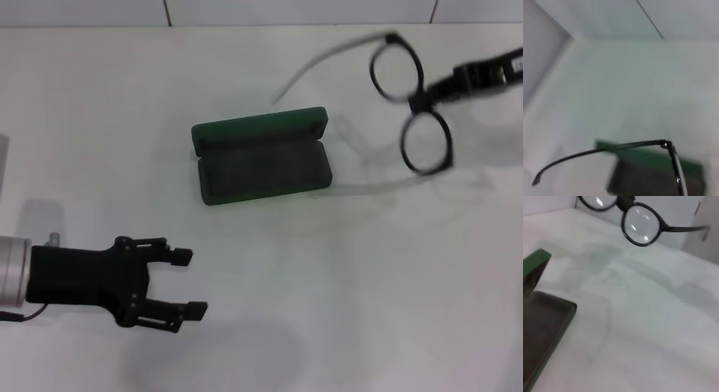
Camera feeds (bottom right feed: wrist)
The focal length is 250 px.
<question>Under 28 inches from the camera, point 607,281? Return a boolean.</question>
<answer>True</answer>
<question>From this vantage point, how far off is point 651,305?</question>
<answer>The z-distance from the camera to point 651,305 is 44.5 centimetres.</answer>
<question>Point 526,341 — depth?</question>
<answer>From the viewpoint of this photo, point 526,341 is 27.5 centimetres away.</answer>
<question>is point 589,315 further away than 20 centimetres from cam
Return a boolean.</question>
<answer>True</answer>
